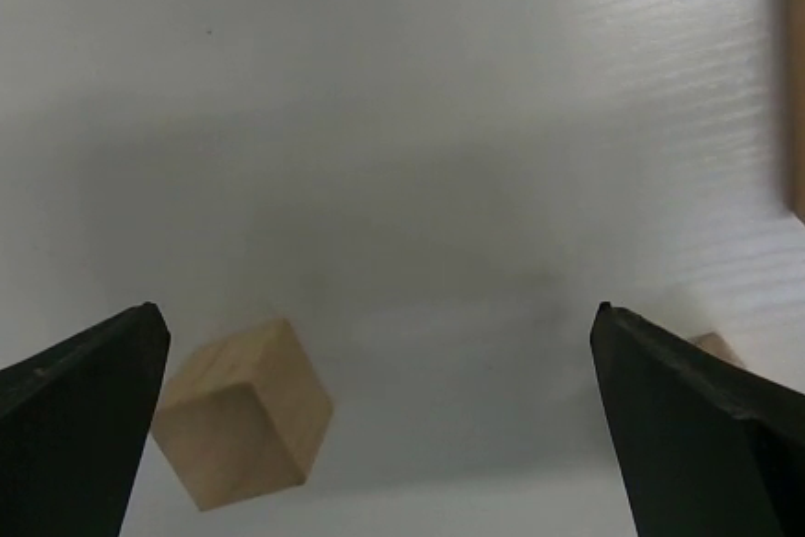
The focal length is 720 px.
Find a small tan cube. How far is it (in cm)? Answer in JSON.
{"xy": [239, 427], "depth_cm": 16.2}
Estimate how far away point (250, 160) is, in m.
0.17
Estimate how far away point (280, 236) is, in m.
0.18
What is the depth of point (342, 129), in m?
0.16
